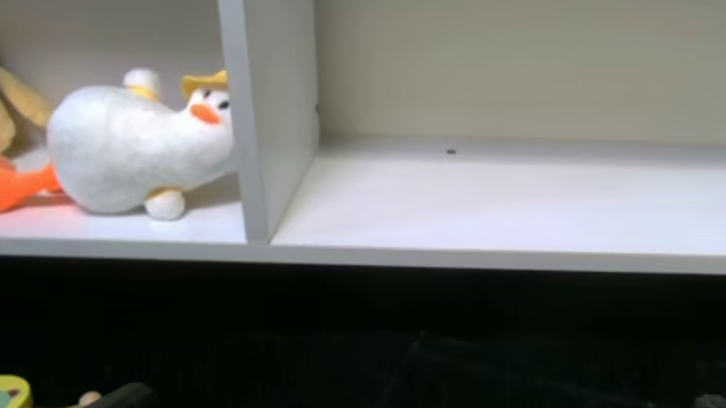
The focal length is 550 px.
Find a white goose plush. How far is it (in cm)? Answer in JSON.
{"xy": [136, 151], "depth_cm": 31.8}
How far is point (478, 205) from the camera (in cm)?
37.0
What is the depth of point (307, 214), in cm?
35.2
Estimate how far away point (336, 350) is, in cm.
37.0
